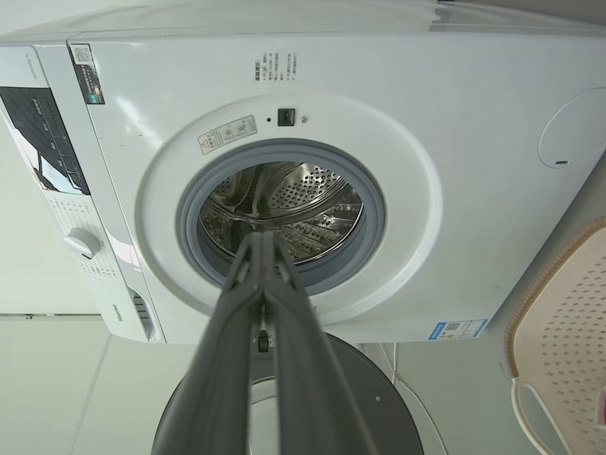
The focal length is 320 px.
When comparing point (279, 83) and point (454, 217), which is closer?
point (279, 83)

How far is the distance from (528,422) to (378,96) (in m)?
0.48

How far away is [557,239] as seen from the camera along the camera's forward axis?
59.6 centimetres

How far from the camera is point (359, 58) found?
36.5cm

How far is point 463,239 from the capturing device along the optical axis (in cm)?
56.8

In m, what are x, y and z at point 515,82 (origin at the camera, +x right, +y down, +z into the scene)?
(0.250, -0.172, 0.408)

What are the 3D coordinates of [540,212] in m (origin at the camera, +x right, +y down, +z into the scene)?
(0.372, -0.024, 0.552)

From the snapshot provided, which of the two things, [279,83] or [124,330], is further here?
[124,330]

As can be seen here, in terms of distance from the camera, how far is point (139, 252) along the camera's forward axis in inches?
20.07

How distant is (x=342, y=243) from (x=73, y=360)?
1.37 meters

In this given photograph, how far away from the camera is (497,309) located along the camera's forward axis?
0.71 meters

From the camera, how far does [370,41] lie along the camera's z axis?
0.35 metres

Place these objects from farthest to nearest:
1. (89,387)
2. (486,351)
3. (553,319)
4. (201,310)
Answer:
(89,387)
(486,351)
(201,310)
(553,319)

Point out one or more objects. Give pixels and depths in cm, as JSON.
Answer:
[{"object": "door", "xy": [365, 391], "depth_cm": 59.6}]

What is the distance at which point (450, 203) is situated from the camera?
0.52m

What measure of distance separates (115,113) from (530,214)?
0.63 meters

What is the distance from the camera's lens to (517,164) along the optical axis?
0.48m

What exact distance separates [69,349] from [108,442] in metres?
0.51
